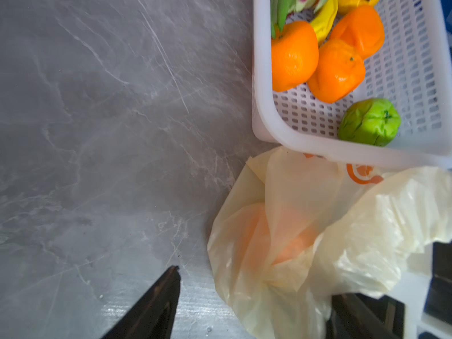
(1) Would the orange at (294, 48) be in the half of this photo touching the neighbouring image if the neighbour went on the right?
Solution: yes
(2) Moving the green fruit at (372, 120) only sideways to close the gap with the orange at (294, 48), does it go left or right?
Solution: left
